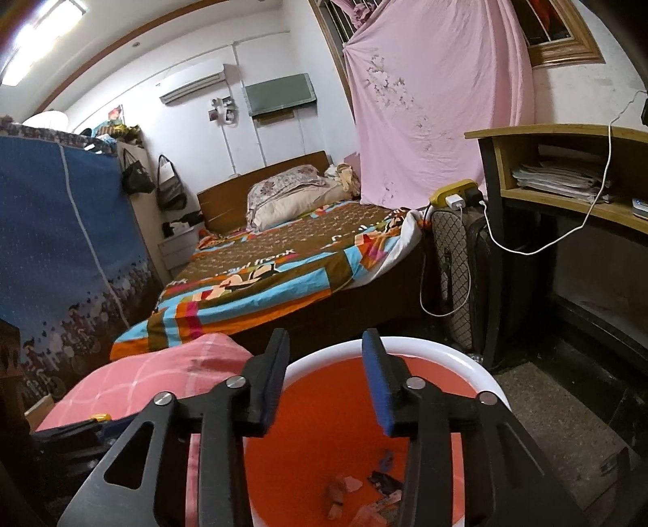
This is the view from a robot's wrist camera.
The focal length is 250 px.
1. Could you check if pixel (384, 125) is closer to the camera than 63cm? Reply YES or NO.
NO
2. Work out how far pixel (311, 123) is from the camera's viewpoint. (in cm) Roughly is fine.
~240cm
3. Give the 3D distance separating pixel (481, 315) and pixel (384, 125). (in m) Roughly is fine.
~1.24m
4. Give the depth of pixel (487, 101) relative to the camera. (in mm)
~581mm
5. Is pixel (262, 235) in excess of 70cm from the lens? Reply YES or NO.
YES
